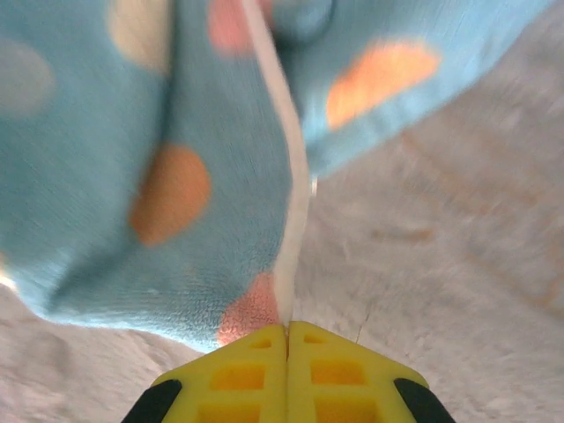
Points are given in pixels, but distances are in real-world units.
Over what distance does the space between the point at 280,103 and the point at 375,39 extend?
0.135ft

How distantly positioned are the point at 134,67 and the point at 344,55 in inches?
3.38

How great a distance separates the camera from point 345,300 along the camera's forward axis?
0.448 feet

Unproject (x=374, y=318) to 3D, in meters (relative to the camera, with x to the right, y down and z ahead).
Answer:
(0.036, 0.042, 0.134)

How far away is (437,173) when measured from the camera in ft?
0.421

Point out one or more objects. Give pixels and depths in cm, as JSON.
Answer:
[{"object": "spotted towel", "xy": [132, 176], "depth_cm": 14.1}]

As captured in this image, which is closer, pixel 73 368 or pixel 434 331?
pixel 434 331

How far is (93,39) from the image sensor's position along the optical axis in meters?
0.145

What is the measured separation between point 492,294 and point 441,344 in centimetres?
2.6

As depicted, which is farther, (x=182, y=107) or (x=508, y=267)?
(x=182, y=107)

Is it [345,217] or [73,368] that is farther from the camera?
[73,368]

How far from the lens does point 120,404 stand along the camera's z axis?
0.161m

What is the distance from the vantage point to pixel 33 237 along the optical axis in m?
0.129

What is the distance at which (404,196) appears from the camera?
13.1cm

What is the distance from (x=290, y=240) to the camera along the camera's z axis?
127mm

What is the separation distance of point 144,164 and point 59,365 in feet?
0.368

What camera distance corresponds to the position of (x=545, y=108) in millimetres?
120

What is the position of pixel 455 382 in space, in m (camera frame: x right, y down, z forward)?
(0.064, 0.064, 0.128)
